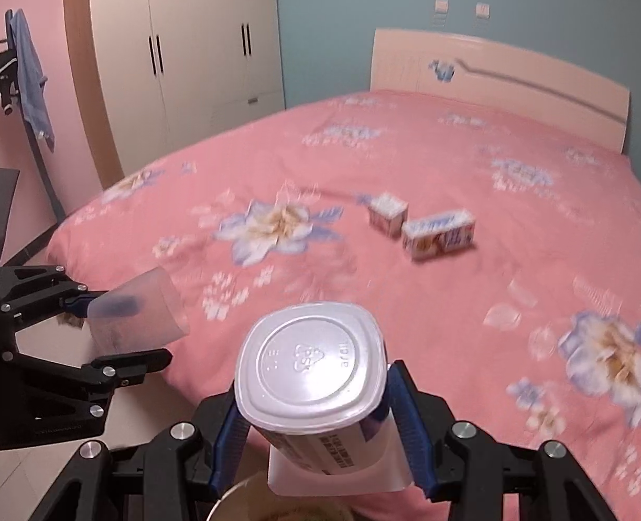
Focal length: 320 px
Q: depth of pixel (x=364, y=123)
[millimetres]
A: 1222 mm or so.
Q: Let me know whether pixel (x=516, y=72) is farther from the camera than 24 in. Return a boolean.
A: True
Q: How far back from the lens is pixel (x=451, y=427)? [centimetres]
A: I'd estimate 6.9 cm.
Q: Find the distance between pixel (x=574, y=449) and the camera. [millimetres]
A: I'd say 203 mm.
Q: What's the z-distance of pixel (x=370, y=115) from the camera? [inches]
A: Roughly 53.7 in.
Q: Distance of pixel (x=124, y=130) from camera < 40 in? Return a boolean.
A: False
